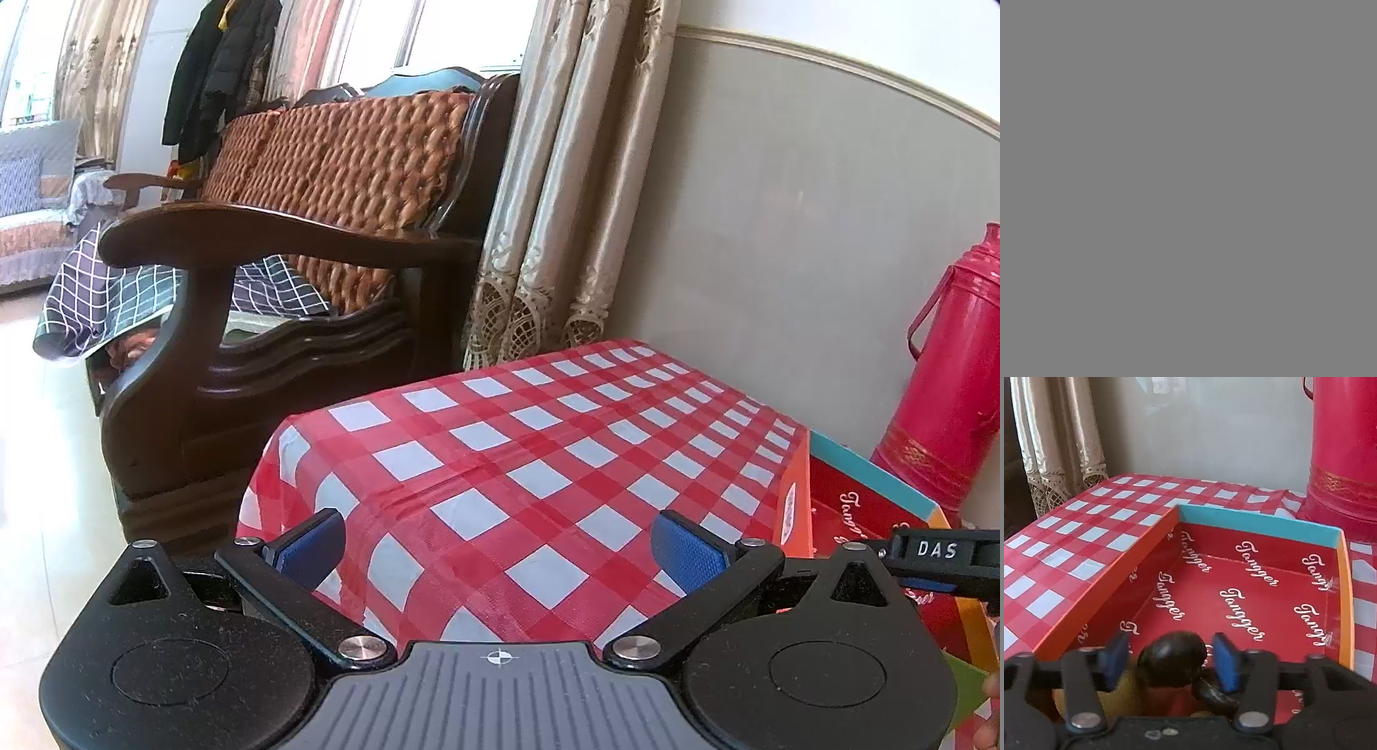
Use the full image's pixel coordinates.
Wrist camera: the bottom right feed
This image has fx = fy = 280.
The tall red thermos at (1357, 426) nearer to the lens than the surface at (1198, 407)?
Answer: Yes
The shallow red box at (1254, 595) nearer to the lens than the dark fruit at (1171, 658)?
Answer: No
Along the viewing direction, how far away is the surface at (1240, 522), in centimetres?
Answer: Roughly 26.8 centimetres from the viewpoint.
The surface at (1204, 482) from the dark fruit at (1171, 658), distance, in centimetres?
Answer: My estimate is 41.9 centimetres.
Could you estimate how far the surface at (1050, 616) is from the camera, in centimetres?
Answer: The surface at (1050, 616) sits about 24.0 centimetres away.
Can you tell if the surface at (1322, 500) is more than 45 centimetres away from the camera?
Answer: No
